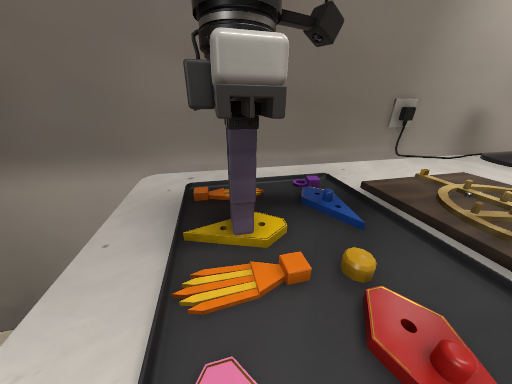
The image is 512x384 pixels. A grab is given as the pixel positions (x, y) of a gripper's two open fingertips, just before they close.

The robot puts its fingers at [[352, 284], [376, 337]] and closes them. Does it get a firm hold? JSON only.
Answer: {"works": false, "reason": "misses"}

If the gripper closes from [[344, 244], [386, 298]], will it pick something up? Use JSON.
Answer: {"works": true}

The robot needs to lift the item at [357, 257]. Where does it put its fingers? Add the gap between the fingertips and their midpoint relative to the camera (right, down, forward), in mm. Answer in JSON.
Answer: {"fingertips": [[330, 257], [387, 280]], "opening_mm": 51, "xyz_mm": [100, 75, 189]}

